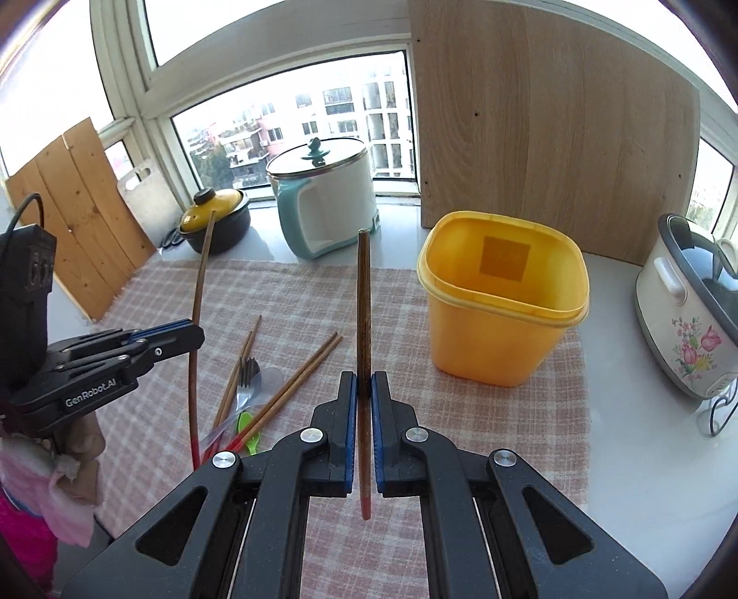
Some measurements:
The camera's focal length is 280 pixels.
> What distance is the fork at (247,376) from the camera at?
12.7 inches
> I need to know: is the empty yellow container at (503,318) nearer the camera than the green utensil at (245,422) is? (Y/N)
Y
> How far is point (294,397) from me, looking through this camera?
12.1 inches
